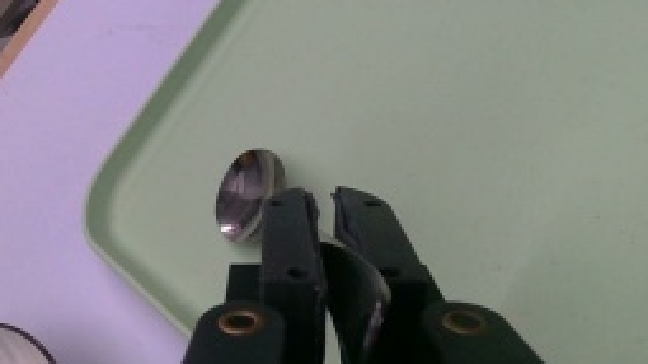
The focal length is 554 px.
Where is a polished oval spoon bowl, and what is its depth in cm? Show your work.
Position in the image: (247, 194)
Endpoints: (221, 235), (271, 152)
Apparent size = sqrt((271 - 221)**2 + (235 - 152)**2) = 97 px
True size ~ 3.6 cm
Distance = focal length * true size / apparent size = 554 * 3.6 / 97 = 20.6 cm
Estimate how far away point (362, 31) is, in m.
0.226
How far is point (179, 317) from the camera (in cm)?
20.0
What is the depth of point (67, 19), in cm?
38.9
